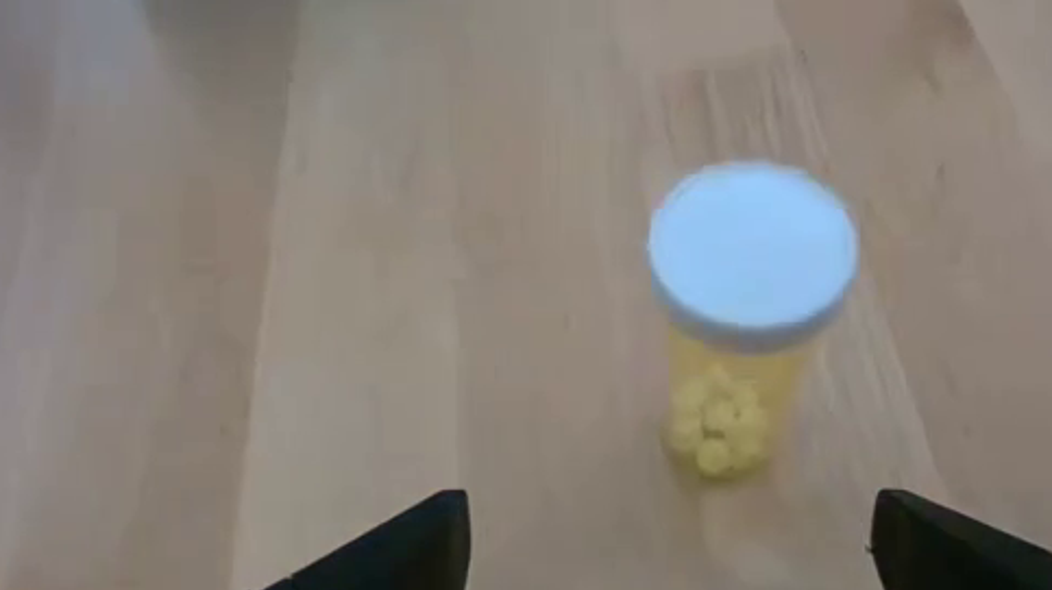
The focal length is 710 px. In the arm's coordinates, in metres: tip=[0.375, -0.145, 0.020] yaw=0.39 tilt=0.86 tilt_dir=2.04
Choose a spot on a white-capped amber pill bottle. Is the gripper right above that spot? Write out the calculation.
White-capped amber pill bottle: at (752, 238)
Where the gripper would land: (673, 562)
Gap right in the image ≈ 0.011 m
Gap up in the image ≈ 0.025 m
Image right, in the arm's axes = (cos(yaw), sin(yaw)) = (cos(0.39), sin(0.39)) = (0.925, 0.380)
Image up, in the arm's axes = (-sin(yaw), cos(yaw)) = (-0.380, 0.925)
Move = gap right × image right + gap up × image up = 0.011 × (0.925, 0.380) + 0.025 × (-0.380, 0.925) = (0.001, 0.027) m
Target = tip + move = (0.375, -0.145) + (0.001, 0.027) = (0.376, -0.118) m
Length of the move = √(0.001² + 0.027²) = 0.027 m
Lined up (within 0.02 m)? 0.027 ≥ 0.02, so no
